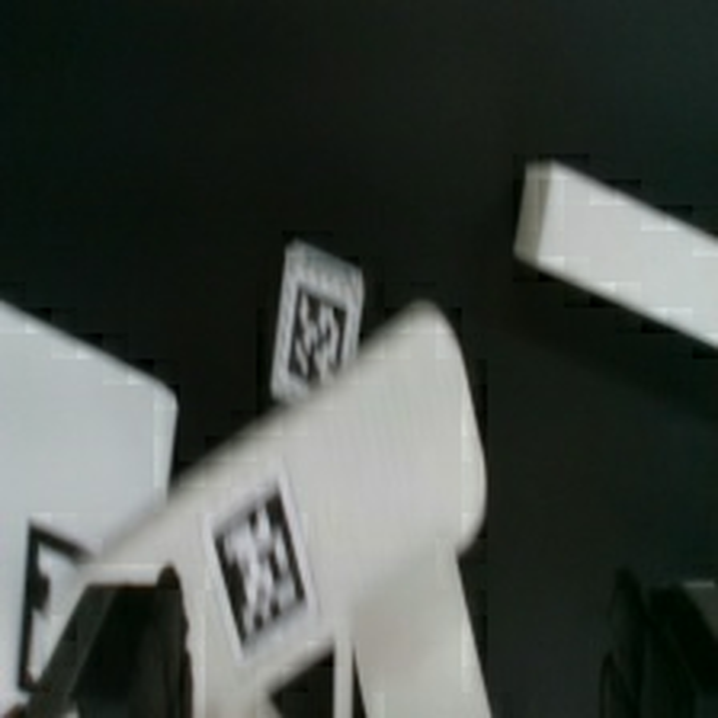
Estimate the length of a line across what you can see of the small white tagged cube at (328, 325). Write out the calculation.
Real span ≈ 2.9 cm
Edge pixels: (281, 319), (357, 329)
Apparent span = √((357 - 281)² + (329 - 319)²) = 77 px
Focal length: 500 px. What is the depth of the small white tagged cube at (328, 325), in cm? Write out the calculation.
Distance = focal length × real span / apparent span = 500 × 2.9 / 77 = 18.8 cm
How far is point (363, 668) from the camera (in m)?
0.14
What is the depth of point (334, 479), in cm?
13.8
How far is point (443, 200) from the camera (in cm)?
22.0
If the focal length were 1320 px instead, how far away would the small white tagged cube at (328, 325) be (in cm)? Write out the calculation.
Distance = focal length × real span / apparent span = 1320 × 2.9 / 77 = 49.7 cm
